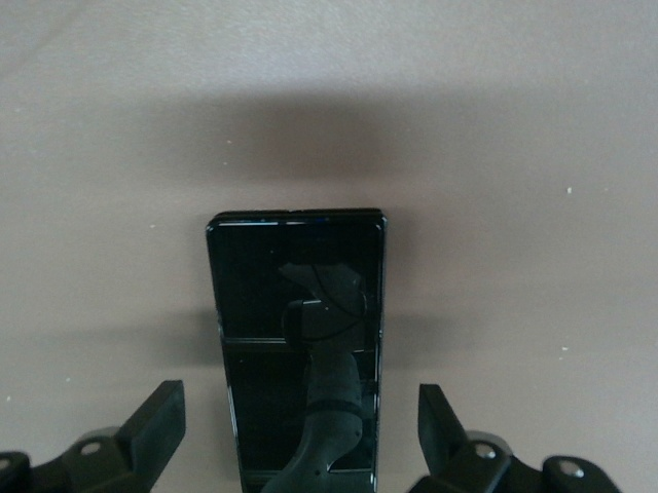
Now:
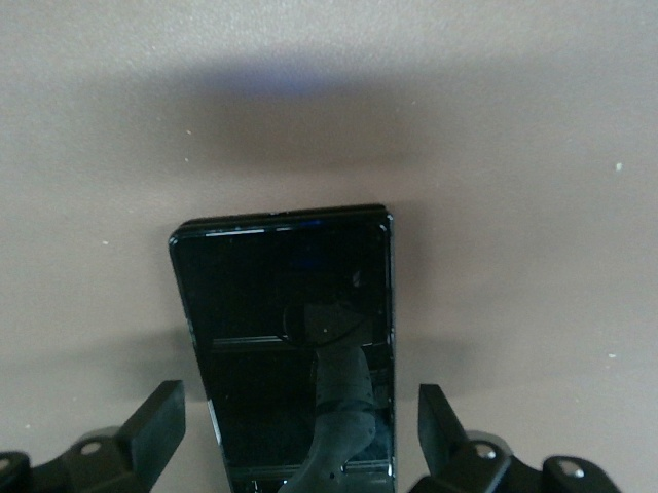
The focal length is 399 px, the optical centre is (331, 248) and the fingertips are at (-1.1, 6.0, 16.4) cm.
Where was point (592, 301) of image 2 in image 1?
[548, 301]
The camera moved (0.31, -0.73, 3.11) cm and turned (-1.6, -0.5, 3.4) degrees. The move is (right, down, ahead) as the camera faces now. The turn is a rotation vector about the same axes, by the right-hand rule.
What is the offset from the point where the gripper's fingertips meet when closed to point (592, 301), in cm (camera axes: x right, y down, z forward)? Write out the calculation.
Same point in image 1: (548, 301)
Lens distortion: small
Corrected for the turn = (548, 301) rotated by (1.6, 0.5, -3.4) degrees = (554, 277)
Parallax in x = 554 − 592 = -38 px
Pixels from centre = 554 − 331 = 223 px
Depth = (focal length × move right − pixels from centre × move ahead) ÷ parallax = (399 × 0.31 − 223 × 3.11) ÷ (-38) = (123.69 − 693.53) ÷ (-38) = -569.84 ÷ (-38) = 15.0 cm
Right of the camera = (x − centre x) × depth ÷ focal length = (592 − 331) × 15.0 ÷ 399 = 9.8 cm
Down from the camera = (y − centre y) × depth ÷ focal length = (301 − 248) × 15.0 ÷ 399 = 2.0 cm
Offset = (right, down, depth) − fingertips = (9.8, 2.0, 15.0) − (-1.1, 6.0, 16.4) = (10.9, -4.0, -1.4) cm
If I closed now, would that point be between the fingertips? no
